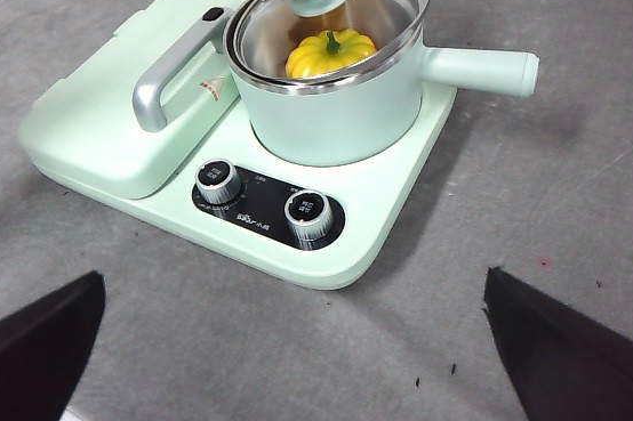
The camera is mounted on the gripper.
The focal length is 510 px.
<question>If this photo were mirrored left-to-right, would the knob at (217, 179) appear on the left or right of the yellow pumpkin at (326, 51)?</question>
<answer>Right.</answer>
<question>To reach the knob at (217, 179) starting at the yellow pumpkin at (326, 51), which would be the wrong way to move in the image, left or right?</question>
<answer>Right.</answer>
